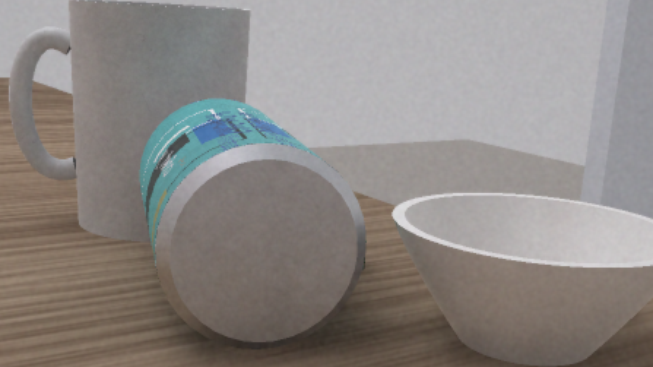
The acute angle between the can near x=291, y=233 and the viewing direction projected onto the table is 15 deg.
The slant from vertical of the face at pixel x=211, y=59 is 1 deg.
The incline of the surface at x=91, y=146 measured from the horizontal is 88 deg.
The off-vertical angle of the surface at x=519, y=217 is 28 deg.
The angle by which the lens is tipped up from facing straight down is 78 deg.
